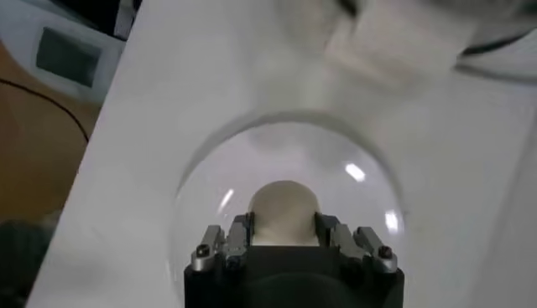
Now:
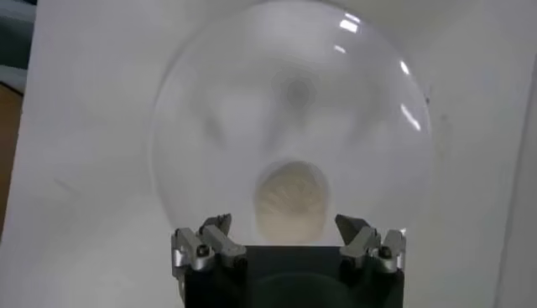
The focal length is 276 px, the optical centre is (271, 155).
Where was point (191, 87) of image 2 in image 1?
[212, 174]
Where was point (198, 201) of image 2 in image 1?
hidden
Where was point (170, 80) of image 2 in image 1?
[197, 164]
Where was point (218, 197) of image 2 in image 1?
hidden
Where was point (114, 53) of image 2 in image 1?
[157, 135]
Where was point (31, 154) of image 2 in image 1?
[78, 204]
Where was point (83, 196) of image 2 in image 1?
[110, 244]
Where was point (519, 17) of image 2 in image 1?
[501, 154]
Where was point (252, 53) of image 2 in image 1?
[267, 154]
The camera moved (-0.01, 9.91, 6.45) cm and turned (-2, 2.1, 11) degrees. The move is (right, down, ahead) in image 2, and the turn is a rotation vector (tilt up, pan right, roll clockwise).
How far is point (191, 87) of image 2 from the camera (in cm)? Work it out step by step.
Same point in image 1: (212, 174)
Lens distortion: small
Corrected for the turn = (212, 174) rotated by (2, -2.1, -11) degrees = (205, 176)
Parallax in y = 176 - 87 = 89 px
Pixels from centre = 176 - 155 = 21 px
Depth = (focal length * move down - pixels from centre * move ahead) / parallax = (276 * 9.91 - 21 * 6.45) / 89 = (2735.16 - 135.45) / 89 = 2599.71 / 89 = 29.2 cm
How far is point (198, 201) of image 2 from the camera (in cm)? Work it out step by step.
Same point in image 1: hidden, so can't triangulate
Depth by eye ~ 30.1 cm
